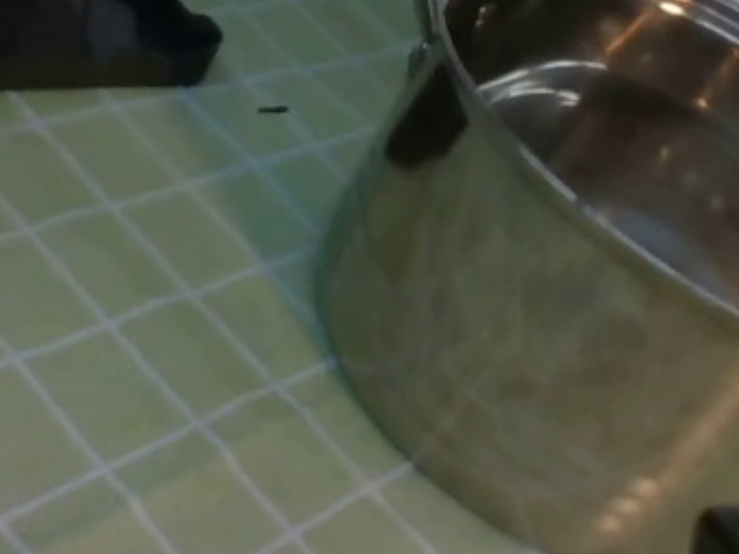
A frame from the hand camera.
**Question:** Is the pot at x=612, y=245 less than 7.5in from the camera?
**Answer:** No

**Question:** Looking at this photo, what's the depth of the spot at pixel x=608, y=472?
**Answer:** 17.3in

**Question:** Could you estimate how far the spot at pixel x=124, y=429 is from the camera?
**Answer:** 16.7in

**Question:** The spot at pixel x=37, y=111 from the pot at x=612, y=245, distance?
**Answer:** 9.6in

**Question:** For this image, determine the depth of the spot at pixel x=348, y=234.
**Answer:** 19.4in

**Question:** Guess how far the spot at pixel x=623, y=57 is from the lens.
**Answer:** 21.8in

